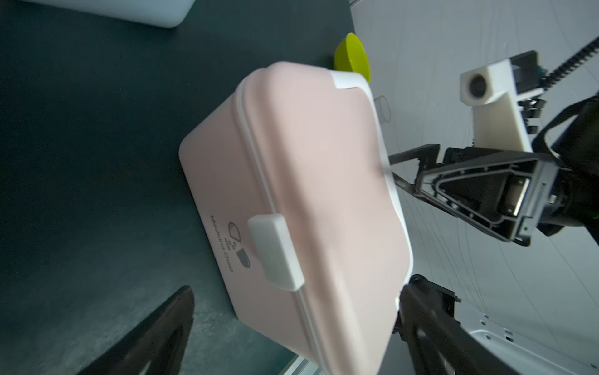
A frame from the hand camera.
(1) Give me the depth of the surface at x=138, y=66. Reply in plain English.
Solution: The camera is 20.1 cm from the surface at x=138, y=66.
(2) Give me the depth of the surface at x=148, y=294. Reply in plain English.
Solution: The camera is 18.1 cm from the surface at x=148, y=294.
(3) Give me the depth of the surface at x=157, y=297. Reply in plain English.
Solution: The camera is 18.5 cm from the surface at x=157, y=297.
(4) Give me the depth of the surface at x=392, y=65. Reply in plain English.
Solution: The camera is 62.5 cm from the surface at x=392, y=65.
(5) Give me the depth of the surface at x=334, y=282. Reply in plain English.
Solution: The camera is 13.1 cm from the surface at x=334, y=282.
(6) Give me the depth of the surface at x=443, y=302. Reply in plain English.
Solution: The camera is 34.7 cm from the surface at x=443, y=302.
(7) How distant is the surface at x=443, y=302 from the surface at x=157, y=297? Reply in plain English.
Solution: The distance is about 41.1 cm.
